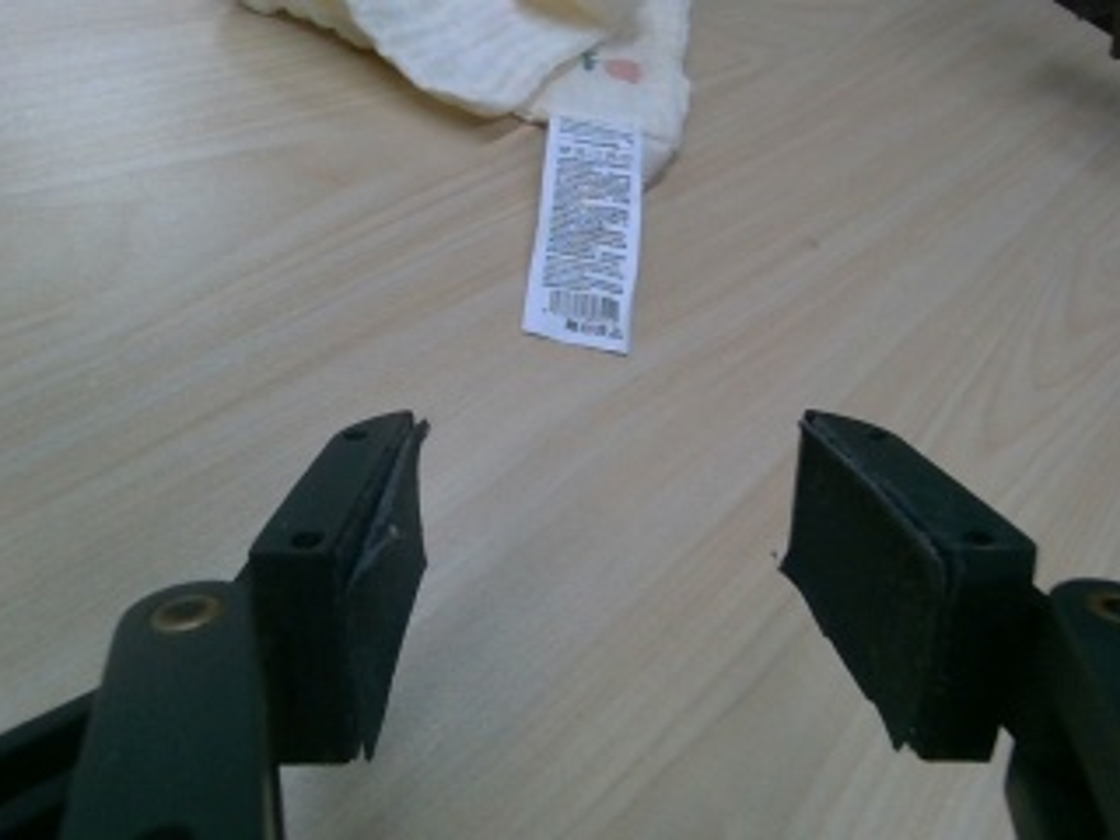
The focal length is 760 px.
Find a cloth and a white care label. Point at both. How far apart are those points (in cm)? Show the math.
Cloth: pixel (533, 61), depth ≈ 25.5 cm
White care label: pixel (582, 260), depth ≈ 20.6 cm
Difference across the image ≈ 7.9 cm
Depth difference = 25.5 - 20.6 = 4.9 cm
Distance = sqrt(difference across the image^2 + depth difference^2) = sqrt(7.9^2 + 4.9^2) = 9.3 cm
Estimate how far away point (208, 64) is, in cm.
21.8
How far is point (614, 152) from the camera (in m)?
0.226
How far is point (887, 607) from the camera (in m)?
0.078
